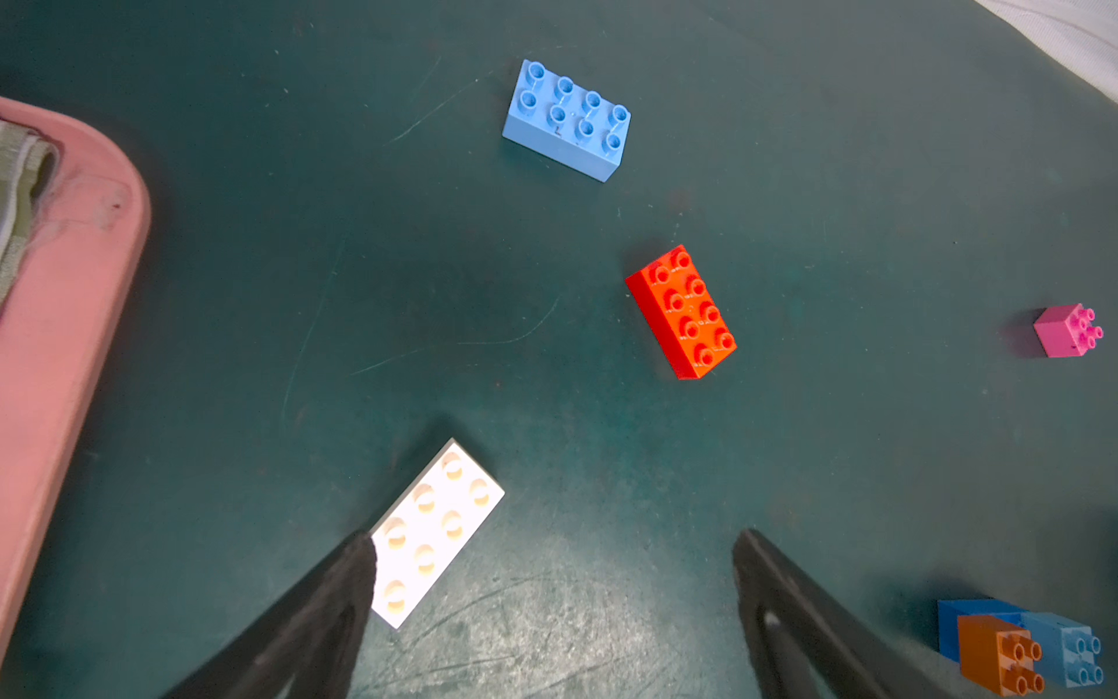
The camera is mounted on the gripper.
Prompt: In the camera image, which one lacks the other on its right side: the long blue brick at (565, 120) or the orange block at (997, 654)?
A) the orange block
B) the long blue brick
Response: A

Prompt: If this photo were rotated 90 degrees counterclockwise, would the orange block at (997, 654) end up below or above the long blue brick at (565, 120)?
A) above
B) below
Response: A

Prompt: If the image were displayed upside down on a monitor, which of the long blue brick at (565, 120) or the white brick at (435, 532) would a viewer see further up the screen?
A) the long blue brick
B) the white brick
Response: B

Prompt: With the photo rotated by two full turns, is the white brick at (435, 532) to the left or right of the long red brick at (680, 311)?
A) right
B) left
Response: B

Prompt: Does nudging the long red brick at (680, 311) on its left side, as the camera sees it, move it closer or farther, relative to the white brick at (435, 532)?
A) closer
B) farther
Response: B

